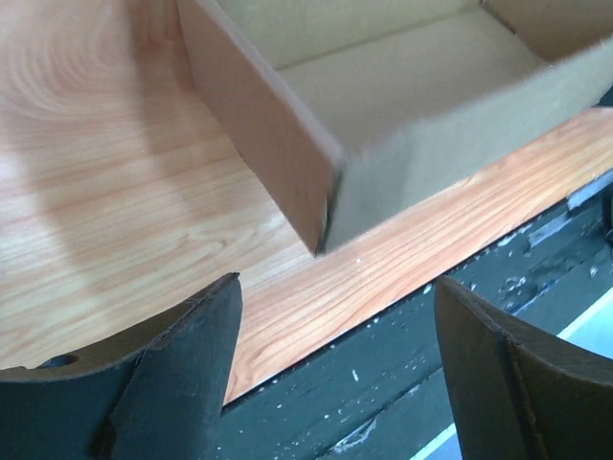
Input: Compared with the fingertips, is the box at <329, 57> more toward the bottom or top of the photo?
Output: Top.
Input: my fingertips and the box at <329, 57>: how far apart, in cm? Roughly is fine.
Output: 11cm.
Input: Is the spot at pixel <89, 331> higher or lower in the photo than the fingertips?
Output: Lower.
